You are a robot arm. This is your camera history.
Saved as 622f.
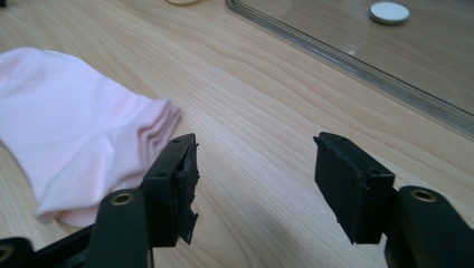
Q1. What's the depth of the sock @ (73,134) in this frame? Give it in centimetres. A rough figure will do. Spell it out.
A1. Seventeen centimetres

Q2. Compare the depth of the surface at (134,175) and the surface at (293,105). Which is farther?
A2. The surface at (293,105)

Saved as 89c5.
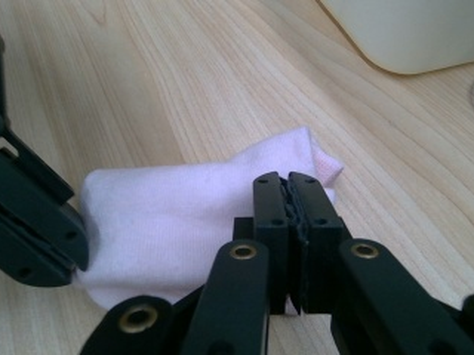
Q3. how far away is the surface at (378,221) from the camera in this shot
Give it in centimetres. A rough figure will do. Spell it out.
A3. Thirteen centimetres

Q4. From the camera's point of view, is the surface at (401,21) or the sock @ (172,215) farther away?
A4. The surface at (401,21)

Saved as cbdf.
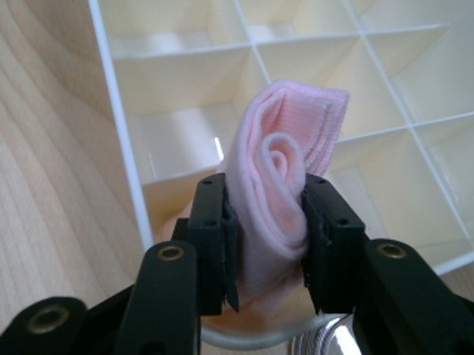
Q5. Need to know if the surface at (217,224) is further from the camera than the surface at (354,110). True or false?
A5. False

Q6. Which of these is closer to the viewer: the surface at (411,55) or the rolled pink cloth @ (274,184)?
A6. The rolled pink cloth @ (274,184)

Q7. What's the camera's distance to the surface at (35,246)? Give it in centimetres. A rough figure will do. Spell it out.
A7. Fifteen centimetres

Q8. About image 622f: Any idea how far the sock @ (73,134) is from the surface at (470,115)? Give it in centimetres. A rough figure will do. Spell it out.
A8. Twenty-eight centimetres

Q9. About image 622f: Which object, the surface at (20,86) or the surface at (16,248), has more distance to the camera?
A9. The surface at (20,86)

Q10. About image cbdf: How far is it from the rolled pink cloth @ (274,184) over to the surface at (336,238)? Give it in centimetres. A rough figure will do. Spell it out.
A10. Two centimetres

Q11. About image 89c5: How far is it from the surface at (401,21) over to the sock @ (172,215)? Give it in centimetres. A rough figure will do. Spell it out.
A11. Fifteen centimetres

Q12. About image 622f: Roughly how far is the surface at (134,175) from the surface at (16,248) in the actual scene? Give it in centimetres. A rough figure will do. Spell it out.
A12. Nine centimetres

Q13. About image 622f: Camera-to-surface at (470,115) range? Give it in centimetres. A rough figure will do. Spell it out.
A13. Seventeen centimetres

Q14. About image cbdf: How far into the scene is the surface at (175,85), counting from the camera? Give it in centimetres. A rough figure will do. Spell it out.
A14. Sixteen centimetres

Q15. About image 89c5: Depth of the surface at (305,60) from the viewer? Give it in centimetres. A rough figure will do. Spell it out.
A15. Nineteen centimetres

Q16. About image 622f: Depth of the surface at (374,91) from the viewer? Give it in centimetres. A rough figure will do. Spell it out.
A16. Nineteen centimetres

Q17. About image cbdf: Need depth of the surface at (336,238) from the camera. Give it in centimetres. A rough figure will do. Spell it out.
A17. Seven centimetres

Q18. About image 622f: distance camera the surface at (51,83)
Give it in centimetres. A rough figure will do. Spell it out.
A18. Nineteen centimetres

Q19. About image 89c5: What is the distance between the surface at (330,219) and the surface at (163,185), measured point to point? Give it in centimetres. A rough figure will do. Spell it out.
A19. Five centimetres

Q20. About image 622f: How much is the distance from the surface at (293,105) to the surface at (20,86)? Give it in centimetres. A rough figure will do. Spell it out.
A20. Twenty-one centimetres

